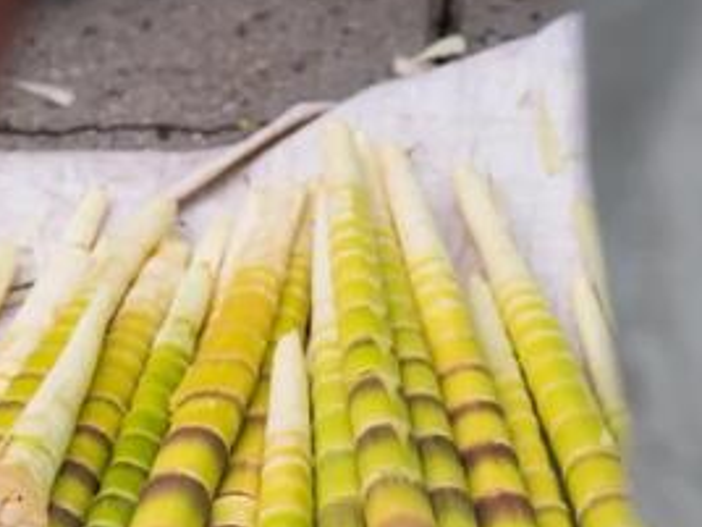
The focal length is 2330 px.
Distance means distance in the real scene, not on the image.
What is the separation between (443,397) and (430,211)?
52 centimetres

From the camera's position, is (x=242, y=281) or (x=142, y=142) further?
(x=142, y=142)

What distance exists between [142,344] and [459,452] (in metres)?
0.40

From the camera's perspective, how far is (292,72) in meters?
3.66

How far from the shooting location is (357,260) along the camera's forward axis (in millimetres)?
2491

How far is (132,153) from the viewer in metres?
3.09

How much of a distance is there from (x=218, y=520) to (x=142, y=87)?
1.54 metres

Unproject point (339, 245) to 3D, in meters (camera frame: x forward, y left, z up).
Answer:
(2.54, 0.01, 0.02)

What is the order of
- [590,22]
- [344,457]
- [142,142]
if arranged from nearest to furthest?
[590,22] < [344,457] < [142,142]

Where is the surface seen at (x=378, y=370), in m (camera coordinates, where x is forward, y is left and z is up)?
(2.28, -0.03, -0.11)

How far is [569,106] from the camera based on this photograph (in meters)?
3.01

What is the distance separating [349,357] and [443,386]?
4.2 inches

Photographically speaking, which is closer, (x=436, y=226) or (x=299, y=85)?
(x=436, y=226)

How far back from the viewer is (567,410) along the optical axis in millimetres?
2319

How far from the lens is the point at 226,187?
2.98m

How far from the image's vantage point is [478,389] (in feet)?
7.60

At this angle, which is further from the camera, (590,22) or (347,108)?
(347,108)

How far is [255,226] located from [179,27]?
1190mm

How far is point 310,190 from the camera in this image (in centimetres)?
277

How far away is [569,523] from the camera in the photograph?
220 centimetres

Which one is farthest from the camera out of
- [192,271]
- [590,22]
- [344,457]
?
[192,271]

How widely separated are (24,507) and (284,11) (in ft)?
6.06

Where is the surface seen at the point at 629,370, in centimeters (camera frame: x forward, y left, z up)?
(103, -12, -5)
